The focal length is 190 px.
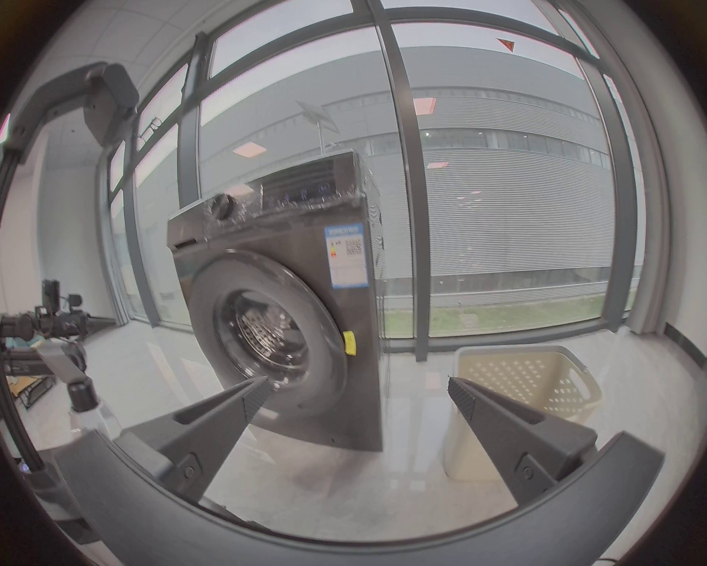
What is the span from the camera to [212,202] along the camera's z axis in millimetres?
356

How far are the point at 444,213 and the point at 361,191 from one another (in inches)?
27.23

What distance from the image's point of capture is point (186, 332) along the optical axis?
1.496m

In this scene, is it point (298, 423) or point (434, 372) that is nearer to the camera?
point (298, 423)

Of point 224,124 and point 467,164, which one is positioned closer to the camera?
point 467,164

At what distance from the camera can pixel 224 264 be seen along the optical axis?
0.395 m

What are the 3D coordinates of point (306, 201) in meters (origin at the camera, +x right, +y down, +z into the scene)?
(-0.081, -0.136, 0.304)

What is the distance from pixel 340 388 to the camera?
1.398 feet

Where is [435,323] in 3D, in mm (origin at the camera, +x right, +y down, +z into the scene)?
(454, 229, 1010)

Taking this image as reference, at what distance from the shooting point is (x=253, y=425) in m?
0.616

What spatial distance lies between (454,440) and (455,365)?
0.196m

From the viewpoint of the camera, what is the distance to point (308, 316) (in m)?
0.385

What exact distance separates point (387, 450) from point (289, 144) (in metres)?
1.459

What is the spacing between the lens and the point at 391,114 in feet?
2.461

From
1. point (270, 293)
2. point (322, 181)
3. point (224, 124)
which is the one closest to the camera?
point (322, 181)

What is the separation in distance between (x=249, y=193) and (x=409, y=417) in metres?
0.866

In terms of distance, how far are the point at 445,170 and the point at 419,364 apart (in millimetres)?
957

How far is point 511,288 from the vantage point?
850 mm

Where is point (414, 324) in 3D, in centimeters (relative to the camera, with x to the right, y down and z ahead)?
(30.8, 21.6, 94.9)

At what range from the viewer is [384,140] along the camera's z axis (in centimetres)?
80.1

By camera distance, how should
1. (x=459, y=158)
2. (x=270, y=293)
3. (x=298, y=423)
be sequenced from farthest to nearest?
(x=459, y=158) → (x=298, y=423) → (x=270, y=293)

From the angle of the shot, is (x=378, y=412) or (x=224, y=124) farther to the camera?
(x=224, y=124)

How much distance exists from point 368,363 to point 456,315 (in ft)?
2.593
